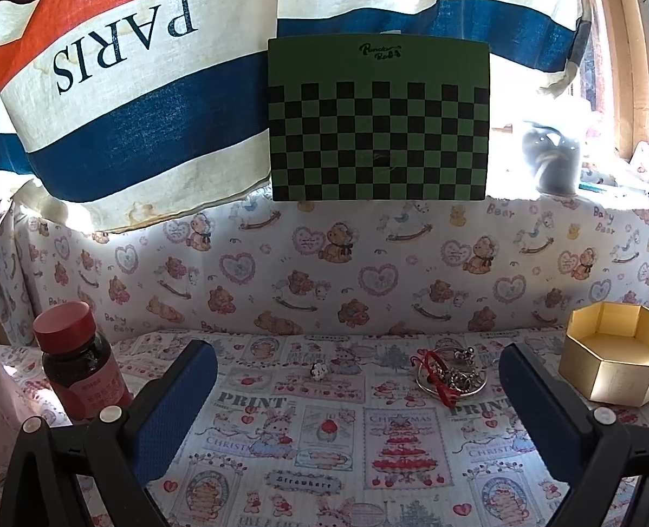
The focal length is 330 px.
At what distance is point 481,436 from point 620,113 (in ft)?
1.745

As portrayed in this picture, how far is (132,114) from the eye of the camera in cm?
19.9

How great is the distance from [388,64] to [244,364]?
10.78 inches

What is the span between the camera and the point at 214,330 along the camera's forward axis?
0.338 meters

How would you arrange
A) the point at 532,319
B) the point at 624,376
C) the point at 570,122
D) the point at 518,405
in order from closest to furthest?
the point at 518,405 → the point at 624,376 → the point at 570,122 → the point at 532,319

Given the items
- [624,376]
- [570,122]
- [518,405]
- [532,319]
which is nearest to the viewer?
[518,405]

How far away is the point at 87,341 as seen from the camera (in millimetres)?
164

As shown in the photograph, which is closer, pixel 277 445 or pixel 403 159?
pixel 277 445

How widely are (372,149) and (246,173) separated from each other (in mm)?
101

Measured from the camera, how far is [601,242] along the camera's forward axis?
0.850 ft

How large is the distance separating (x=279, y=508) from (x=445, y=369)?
7.02 inches

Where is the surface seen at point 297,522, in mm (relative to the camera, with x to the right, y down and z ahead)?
(-18, 140, 139)

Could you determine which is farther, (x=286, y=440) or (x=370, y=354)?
(x=370, y=354)

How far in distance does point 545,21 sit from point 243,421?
0.443 meters

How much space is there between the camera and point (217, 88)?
212mm

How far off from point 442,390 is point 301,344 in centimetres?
13.6

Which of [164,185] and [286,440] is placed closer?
[286,440]

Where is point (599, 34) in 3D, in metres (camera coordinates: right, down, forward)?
(0.449, -0.380, 0.306)

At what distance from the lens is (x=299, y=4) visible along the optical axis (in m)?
0.262

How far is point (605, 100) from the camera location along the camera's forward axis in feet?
1.140

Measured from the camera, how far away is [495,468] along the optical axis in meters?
0.160

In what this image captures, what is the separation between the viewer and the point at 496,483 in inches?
5.84

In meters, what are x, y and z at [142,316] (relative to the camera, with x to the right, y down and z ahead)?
(-0.213, 0.063, 0.344)
